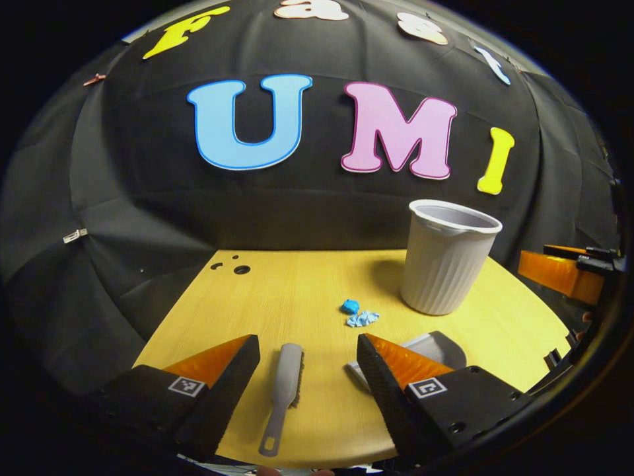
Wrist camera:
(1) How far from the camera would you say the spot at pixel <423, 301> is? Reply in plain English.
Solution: Approximately 0.422 meters.
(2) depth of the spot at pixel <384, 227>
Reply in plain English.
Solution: 0.658 meters from the camera.
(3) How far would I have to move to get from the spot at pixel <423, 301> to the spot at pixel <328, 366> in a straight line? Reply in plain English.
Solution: Around 0.268 meters.
